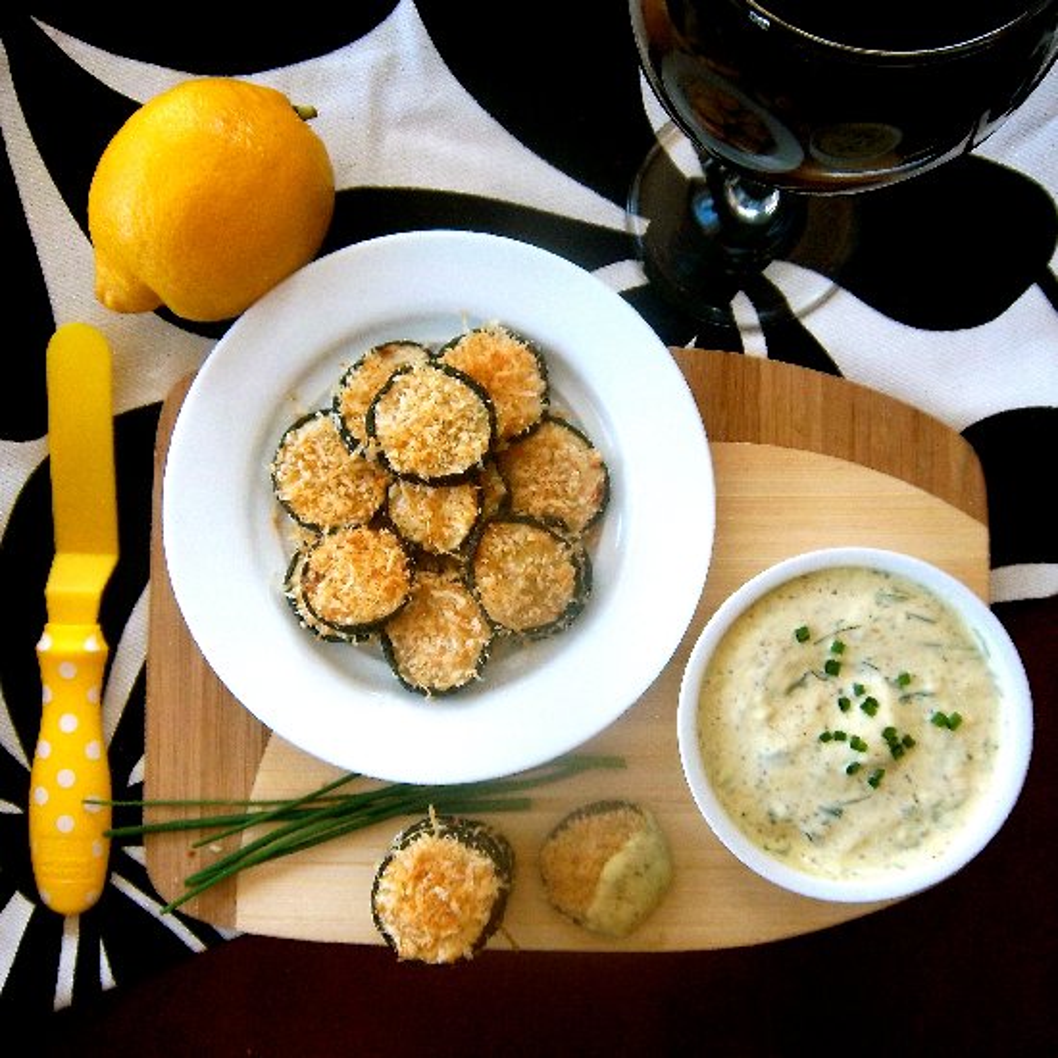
What's the z-distance of the white plate located at (x=258, y=551) from the camera? No need to be exact. Say it as you would aloud.

twenty-four inches

If I'm looking through this camera, how far away is the yellow lemon located at (x=208, y=201)? No need to be exact. Say it as you would aloud.

twenty-two inches

What depth would a depth sensor at the camera report for the wooden cutting board located at (x=762, y=518)? No need to be exact. Say it as you would aloud.

twenty-four inches

I'd like to know which is nearer the camera: the spot at (x=885, y=85) or the white ceramic bowl located at (x=855, y=718).

the spot at (x=885, y=85)

Can you measure the white plate located at (x=258, y=551) to the zucchini round on cutting board located at (x=443, y=889)? No need to be exact. Say it as you would aloud.

five inches

Tell me how far into the scene the zucchini round on cutting board located at (x=443, y=889) sits, measured from the camera. No need to be exact. Say it as you would aloud.

twenty-three inches

What's the spatial distance between the wooden cutting board located at (x=762, y=518) and the yellow lemon located at (x=208, y=201)? No need to be exact. Say it as you would aloud.

eight inches

If I'm looking through this camera, how far away is the spot at (x=939, y=666)? No need to be exact. Say it as you would aloud.

twenty-two inches

